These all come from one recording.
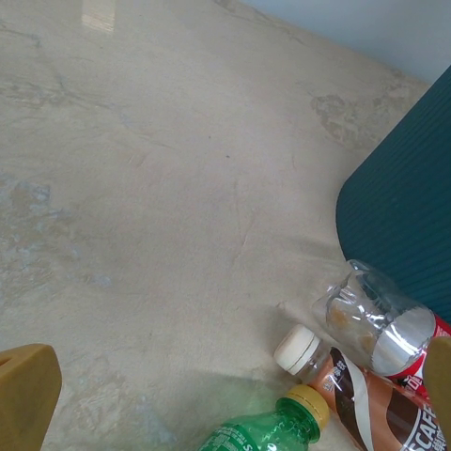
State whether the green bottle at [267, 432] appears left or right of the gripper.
Right.
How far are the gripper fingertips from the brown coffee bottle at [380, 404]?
0.181 meters.
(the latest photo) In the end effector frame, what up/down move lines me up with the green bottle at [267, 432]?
Down by 0.119 meters.
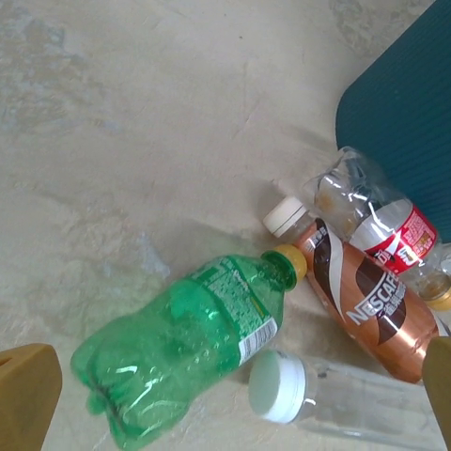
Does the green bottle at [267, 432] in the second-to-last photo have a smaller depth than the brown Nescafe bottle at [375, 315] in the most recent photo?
Yes.
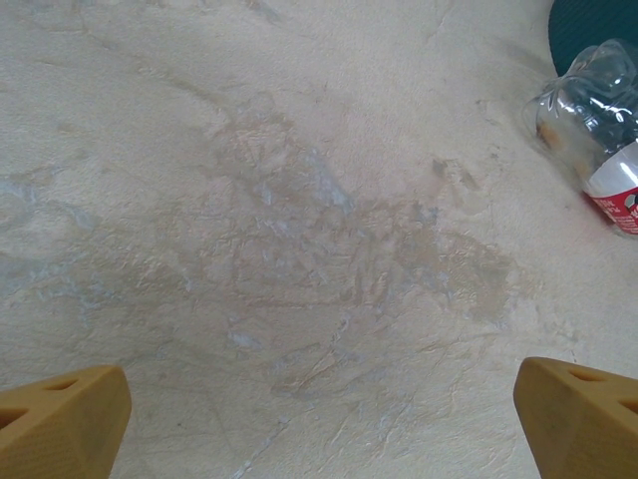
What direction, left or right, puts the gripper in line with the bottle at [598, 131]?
Right.
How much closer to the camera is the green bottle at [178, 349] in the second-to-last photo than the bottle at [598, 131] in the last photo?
0.031 meters.
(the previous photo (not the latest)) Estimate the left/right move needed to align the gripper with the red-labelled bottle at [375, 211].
Right by 0.107 meters.
